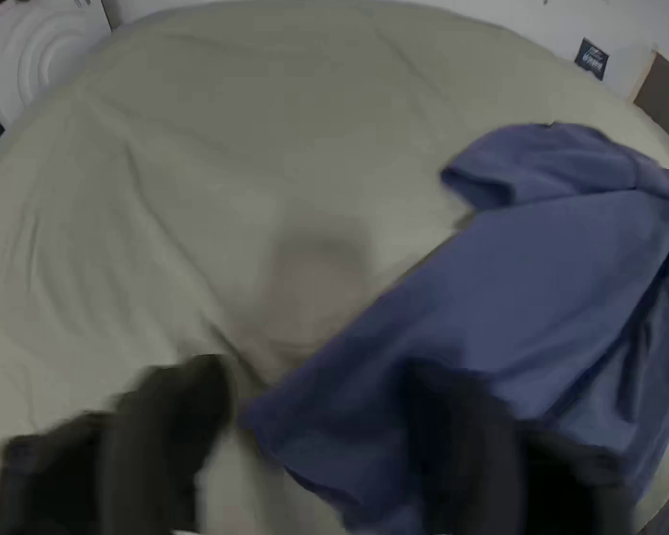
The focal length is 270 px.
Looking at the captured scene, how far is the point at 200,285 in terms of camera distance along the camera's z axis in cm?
11.9

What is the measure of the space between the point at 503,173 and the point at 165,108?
0.30 meters

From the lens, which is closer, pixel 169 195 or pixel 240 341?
pixel 240 341

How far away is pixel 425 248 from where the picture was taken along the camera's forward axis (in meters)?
0.14

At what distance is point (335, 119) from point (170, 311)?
0.16 m

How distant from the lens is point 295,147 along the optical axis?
161 mm

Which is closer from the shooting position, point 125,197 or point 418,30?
point 125,197

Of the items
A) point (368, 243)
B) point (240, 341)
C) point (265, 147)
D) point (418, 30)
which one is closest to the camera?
point (240, 341)

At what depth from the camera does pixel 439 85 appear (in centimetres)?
21.7

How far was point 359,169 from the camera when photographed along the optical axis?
156mm

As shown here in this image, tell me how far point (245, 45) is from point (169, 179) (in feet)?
0.82

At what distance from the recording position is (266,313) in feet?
0.38

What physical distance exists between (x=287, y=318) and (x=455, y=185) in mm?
127

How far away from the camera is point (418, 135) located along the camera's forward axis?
0.573ft

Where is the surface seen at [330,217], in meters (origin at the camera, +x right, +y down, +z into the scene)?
(-0.002, -0.026, 0.139)

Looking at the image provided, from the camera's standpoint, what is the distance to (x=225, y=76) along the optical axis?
20.9cm

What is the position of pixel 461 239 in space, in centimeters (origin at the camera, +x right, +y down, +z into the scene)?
(7.0, -1.4, 13.9)

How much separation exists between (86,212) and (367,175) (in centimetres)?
19.4

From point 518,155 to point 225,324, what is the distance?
22.8 cm

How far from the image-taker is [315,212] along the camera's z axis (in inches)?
5.51

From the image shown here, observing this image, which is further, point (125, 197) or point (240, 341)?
point (125, 197)

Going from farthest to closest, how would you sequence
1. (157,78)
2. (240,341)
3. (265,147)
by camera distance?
(157,78) > (265,147) > (240,341)

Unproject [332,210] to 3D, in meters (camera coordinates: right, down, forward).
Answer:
(-0.001, -0.030, 0.141)
